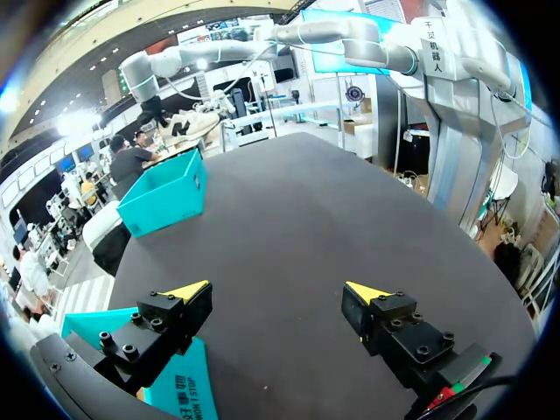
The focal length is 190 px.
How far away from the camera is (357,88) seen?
241.0 centimetres

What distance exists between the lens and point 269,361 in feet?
0.703

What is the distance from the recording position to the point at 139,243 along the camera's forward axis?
503 millimetres

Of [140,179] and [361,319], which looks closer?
[361,319]

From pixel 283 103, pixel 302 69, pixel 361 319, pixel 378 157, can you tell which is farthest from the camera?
pixel 283 103

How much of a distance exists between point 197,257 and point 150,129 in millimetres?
6183

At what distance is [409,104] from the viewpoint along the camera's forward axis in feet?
4.222

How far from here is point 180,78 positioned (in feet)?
14.811

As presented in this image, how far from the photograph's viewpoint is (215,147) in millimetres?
2502

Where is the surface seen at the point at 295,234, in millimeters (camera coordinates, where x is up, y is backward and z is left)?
(-45, -425, -39)

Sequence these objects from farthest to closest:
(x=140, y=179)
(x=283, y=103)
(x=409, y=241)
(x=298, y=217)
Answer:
(x=283, y=103) → (x=140, y=179) → (x=298, y=217) → (x=409, y=241)

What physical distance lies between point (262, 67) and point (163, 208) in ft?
21.148

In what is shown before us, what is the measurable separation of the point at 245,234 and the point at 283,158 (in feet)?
1.554

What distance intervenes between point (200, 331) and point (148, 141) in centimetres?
398.0

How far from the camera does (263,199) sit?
0.566 m

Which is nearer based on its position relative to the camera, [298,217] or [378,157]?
[298,217]

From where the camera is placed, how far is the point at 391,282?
0.276 metres

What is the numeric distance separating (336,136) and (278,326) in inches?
150.36

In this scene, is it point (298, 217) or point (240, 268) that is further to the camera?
point (298, 217)

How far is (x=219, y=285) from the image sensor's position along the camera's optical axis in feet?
1.133

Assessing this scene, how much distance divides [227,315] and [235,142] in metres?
2.232

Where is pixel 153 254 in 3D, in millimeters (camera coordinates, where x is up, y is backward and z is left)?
(-118, -451, 371)

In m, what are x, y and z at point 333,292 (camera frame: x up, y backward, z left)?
(-0.136, -0.292, -0.097)
